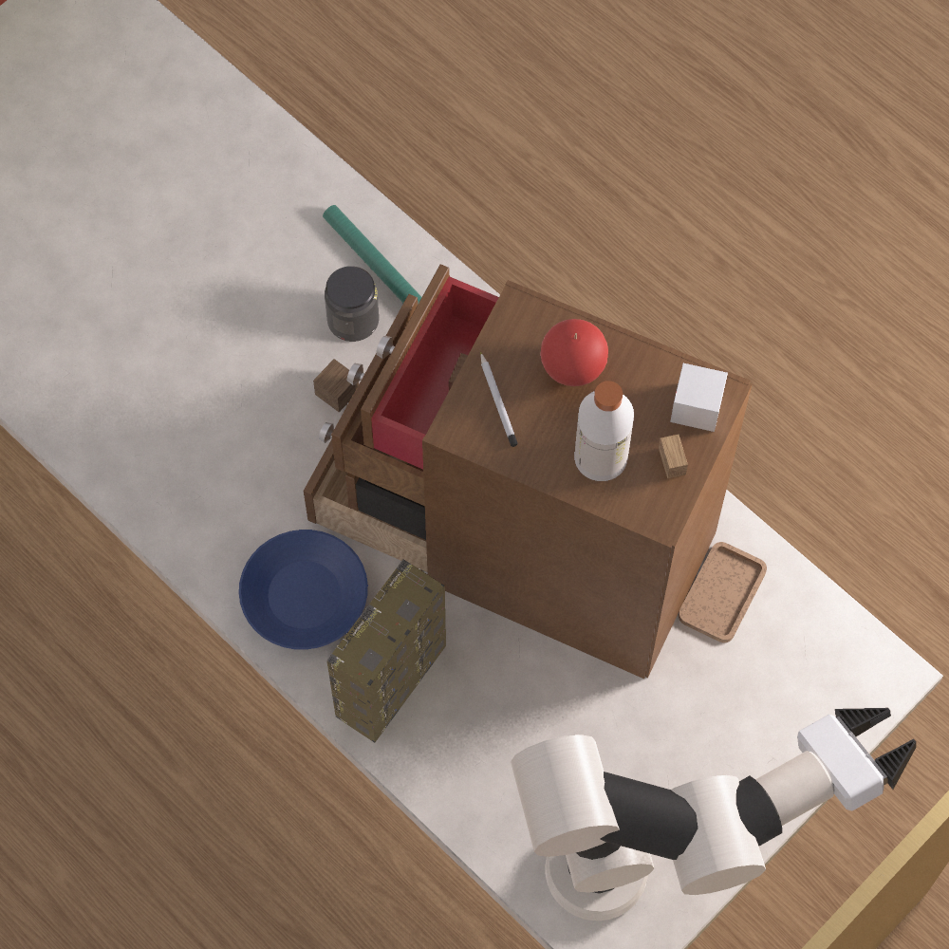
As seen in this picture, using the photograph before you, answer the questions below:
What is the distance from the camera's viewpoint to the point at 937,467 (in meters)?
3.986

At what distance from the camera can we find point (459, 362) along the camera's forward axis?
2806 millimetres

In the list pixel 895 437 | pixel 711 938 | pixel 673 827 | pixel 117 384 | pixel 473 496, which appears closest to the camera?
pixel 673 827

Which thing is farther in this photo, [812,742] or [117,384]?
[117,384]

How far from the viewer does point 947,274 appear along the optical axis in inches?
162.89

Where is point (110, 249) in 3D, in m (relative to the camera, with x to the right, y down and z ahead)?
(-0.501, -0.310, 3.293)

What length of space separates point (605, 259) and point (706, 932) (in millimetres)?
1185

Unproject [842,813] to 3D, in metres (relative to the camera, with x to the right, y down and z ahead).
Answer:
(0.575, 0.530, 3.741)

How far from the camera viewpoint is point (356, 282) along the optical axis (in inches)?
124.56

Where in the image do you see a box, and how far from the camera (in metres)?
(388,650), 2.829 metres

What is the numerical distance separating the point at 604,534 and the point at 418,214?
1597 millimetres

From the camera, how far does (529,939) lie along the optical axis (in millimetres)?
3657

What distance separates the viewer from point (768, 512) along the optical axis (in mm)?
3952

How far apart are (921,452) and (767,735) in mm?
1122

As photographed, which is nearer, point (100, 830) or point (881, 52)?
point (100, 830)

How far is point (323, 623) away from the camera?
3.062m

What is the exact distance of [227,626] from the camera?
3065 mm

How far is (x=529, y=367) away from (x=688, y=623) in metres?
0.497

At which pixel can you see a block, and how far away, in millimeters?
(334, 385), 3160 millimeters
